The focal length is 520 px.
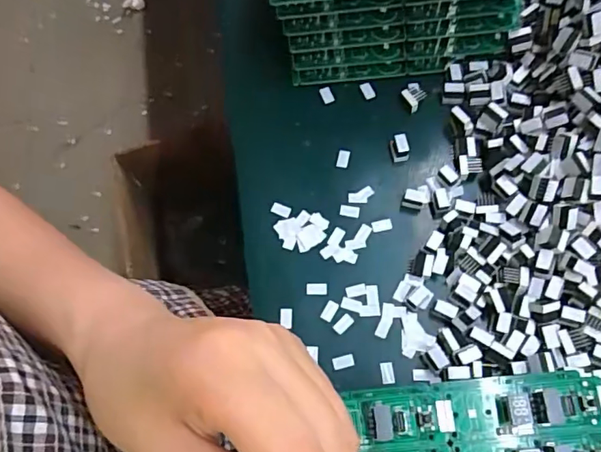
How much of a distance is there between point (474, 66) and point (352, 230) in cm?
12.8

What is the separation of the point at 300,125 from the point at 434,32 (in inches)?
3.77

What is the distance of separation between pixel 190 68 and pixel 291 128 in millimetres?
927

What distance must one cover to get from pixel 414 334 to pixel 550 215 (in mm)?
96

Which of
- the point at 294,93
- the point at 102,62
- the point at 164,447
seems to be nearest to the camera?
the point at 164,447

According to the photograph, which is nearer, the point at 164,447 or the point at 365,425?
the point at 164,447

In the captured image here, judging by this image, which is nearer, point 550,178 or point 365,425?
point 365,425

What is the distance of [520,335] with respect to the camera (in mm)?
266

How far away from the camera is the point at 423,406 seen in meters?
0.21

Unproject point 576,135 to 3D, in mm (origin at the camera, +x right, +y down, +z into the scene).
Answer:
(149, -48, 280)

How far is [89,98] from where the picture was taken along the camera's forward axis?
4.070 feet

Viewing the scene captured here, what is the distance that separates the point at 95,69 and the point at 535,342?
3.967ft

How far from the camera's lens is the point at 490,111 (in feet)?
1.02

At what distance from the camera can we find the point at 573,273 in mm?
259

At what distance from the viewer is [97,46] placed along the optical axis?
1231 millimetres

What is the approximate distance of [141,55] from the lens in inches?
48.00

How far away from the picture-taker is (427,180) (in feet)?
1.01

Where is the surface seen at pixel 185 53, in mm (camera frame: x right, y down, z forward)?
(-255, -380, 1195)

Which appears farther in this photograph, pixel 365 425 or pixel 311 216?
pixel 311 216

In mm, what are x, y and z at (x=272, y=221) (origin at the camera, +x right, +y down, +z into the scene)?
(-16, -2, 310)

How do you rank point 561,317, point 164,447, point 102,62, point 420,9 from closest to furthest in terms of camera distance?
point 164,447, point 561,317, point 420,9, point 102,62

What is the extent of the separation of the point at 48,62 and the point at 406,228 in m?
1.21

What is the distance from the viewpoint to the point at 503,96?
1.016 feet
